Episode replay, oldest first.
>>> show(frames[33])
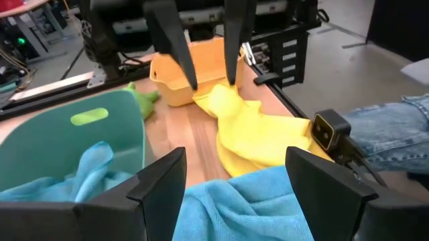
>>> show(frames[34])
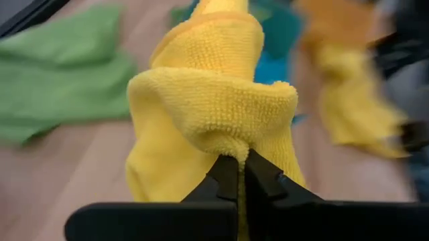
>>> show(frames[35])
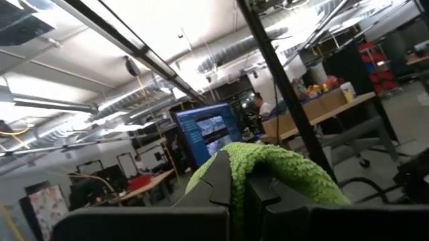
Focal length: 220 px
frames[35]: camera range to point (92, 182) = 422.1 cm.
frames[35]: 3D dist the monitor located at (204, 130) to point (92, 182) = 380.6 cm.
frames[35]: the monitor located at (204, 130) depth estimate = 144.3 cm.
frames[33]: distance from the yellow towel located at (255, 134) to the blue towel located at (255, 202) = 10.7 cm.
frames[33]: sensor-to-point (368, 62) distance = 207.2 cm.
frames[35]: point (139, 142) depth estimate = 558.6 cm.
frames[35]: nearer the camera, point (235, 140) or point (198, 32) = Point (235, 140).
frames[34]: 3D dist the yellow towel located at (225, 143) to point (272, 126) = 2.7 cm.
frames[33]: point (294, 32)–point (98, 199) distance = 73.8 cm.
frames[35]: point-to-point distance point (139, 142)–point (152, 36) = 303.1 cm.
